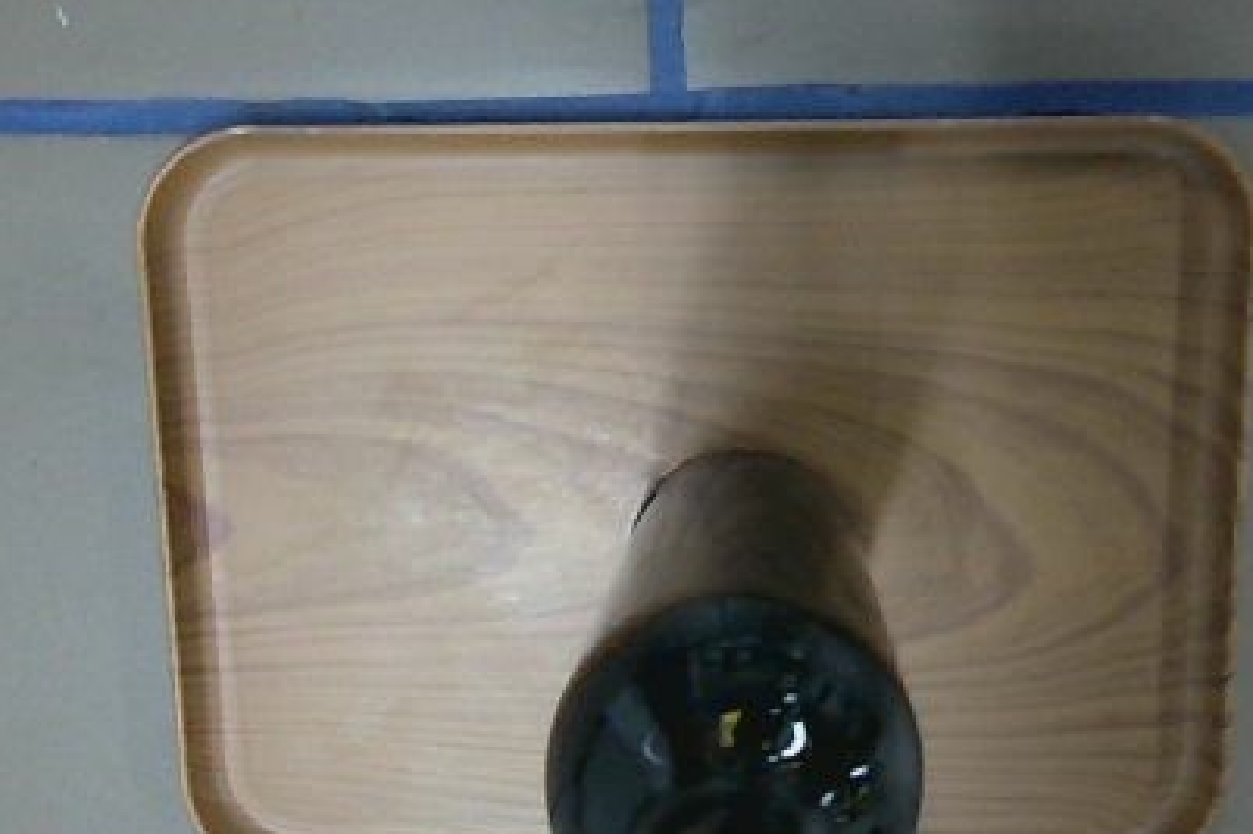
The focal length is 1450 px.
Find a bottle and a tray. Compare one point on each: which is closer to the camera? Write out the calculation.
Bottle: at (732, 779), depth ~ 24.9 cm
Tray: at (435, 345), depth ~ 41.3 cm
Depths: 24.9 < 41.3
Closer to the camera: bottle
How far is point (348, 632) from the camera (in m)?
0.429
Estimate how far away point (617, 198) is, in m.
0.406
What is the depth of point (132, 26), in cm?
39.7
